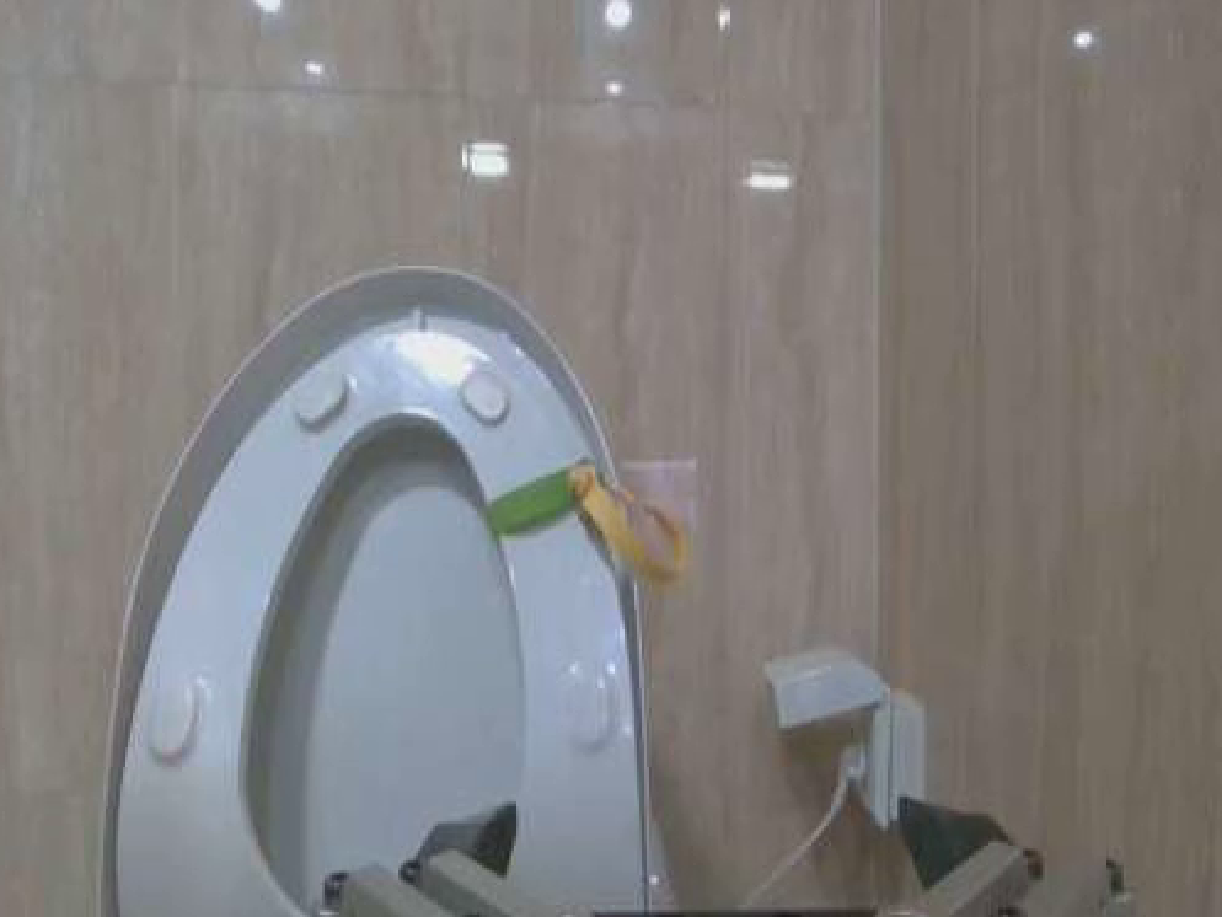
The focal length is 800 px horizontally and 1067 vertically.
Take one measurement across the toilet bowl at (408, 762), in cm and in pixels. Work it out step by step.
True span ≈ 39.3 cm
Edge pixels: (115, 686), (651, 825)
Span in pixels = √((651 − 115)² + (825 − 686)²) = 554 px
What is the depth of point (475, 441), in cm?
62.9
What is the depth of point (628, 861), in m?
0.568
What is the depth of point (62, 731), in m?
0.901
